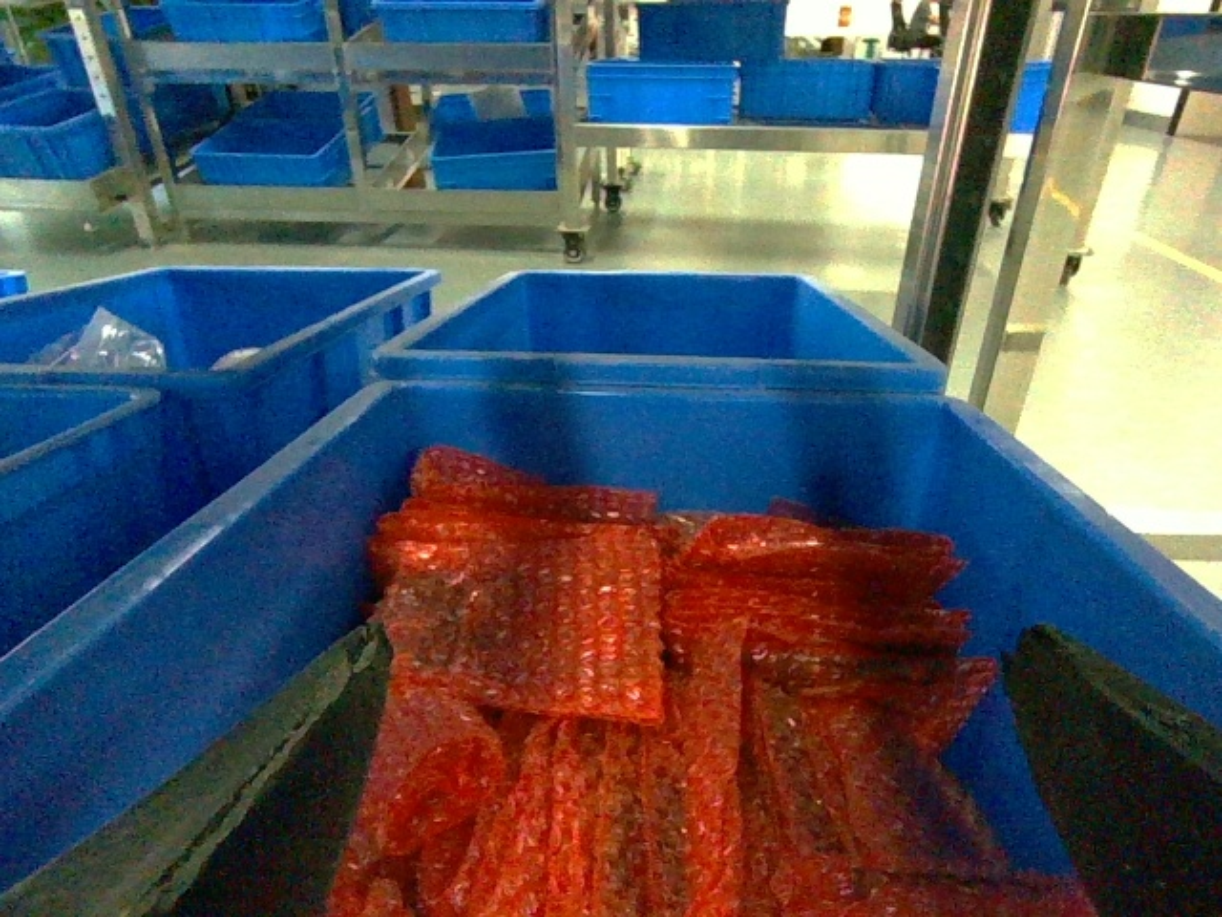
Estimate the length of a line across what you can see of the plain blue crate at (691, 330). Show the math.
Real size ≈ 35.7 cm
Opposite edges: (417, 326), (896, 333)
Size in pixels = √((896 − 417)² + (333 − 326)²) = 479 px
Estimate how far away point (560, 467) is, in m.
0.475
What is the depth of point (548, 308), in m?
0.909
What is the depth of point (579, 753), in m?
0.288
